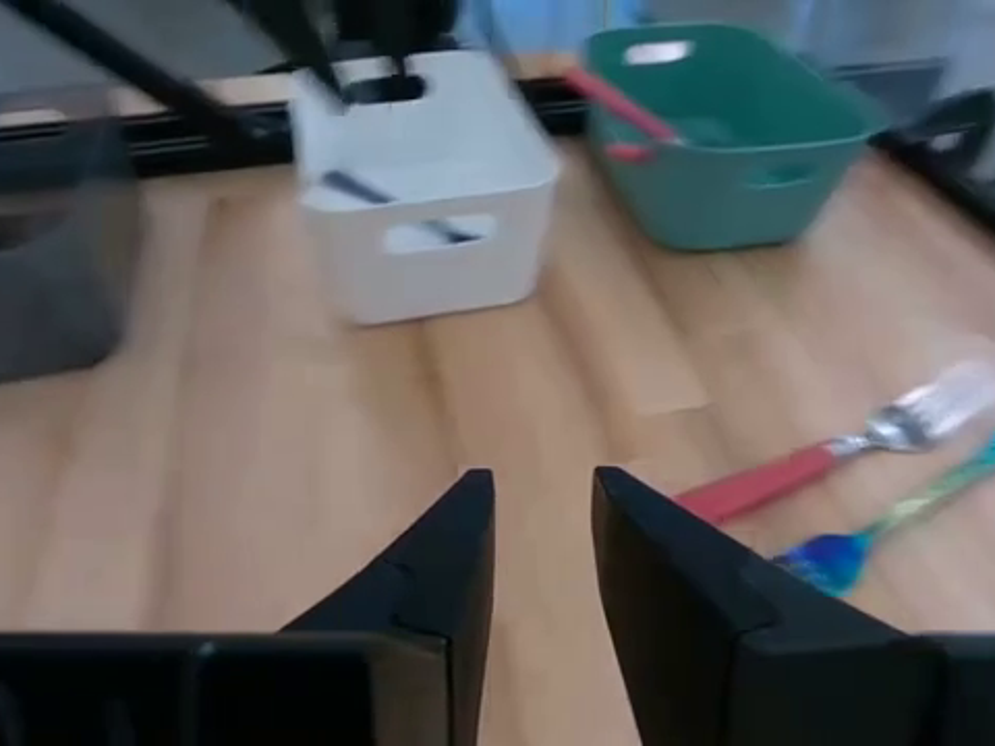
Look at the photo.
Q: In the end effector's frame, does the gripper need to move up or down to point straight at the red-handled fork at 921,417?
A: To aim directly at the red-handled fork at 921,417, the end effector must shift, in its own frame, down.
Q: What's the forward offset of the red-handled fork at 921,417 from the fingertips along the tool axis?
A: 215 millimeters from the fingertips.
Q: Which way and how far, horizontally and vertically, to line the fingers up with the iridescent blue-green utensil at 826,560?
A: 131 millimeters to the right and 114 millimeters down to line up with the iridescent blue-green utensil at 826,560.
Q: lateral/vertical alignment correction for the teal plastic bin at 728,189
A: 133 millimeters to the right and 20 millimeters up to line up with the teal plastic bin at 728,189.
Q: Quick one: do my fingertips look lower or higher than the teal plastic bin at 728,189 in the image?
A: The fingertips are lower in the image.
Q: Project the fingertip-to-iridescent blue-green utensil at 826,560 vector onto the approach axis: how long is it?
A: I'd say 139 millimeters.
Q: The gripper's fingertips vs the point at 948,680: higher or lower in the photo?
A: The gripper's fingertips are higher in the photo.
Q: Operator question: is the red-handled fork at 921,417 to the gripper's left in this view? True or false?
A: false
